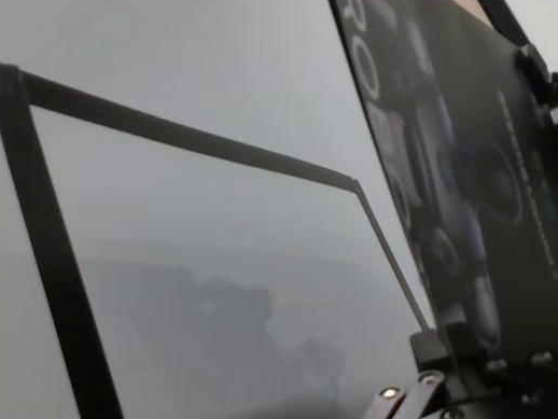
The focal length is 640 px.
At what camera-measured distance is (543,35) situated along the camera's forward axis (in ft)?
4.773

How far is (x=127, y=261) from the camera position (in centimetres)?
24.2

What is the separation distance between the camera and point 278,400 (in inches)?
10.92

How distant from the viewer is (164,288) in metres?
0.251

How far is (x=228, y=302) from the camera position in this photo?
28.2 cm

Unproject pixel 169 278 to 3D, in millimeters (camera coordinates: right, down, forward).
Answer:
(-43, 27, 256)

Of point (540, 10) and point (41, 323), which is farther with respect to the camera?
point (540, 10)

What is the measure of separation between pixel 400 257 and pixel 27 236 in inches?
13.23

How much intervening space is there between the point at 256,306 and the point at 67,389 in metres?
0.118

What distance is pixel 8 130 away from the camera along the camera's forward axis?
0.224 meters

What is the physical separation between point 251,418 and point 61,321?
0.298 ft

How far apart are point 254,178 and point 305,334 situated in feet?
0.300

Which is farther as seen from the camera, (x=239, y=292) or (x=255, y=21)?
(x=255, y=21)

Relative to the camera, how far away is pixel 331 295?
36.8cm

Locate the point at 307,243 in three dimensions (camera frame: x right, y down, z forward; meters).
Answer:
(0.017, 0.020, 0.375)

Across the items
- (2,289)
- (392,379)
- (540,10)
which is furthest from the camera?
(540,10)

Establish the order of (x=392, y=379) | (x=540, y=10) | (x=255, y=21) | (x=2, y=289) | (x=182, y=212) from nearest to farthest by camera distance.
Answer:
(x=2, y=289) → (x=182, y=212) → (x=392, y=379) → (x=255, y=21) → (x=540, y=10)

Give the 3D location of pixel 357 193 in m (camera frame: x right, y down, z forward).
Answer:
(0.059, -0.012, 0.483)

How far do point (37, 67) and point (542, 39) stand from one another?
1.423m

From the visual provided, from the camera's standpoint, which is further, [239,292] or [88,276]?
[239,292]

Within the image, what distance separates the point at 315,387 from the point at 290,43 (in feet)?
0.955

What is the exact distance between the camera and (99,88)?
0.914 ft

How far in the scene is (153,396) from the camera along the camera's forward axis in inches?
8.64
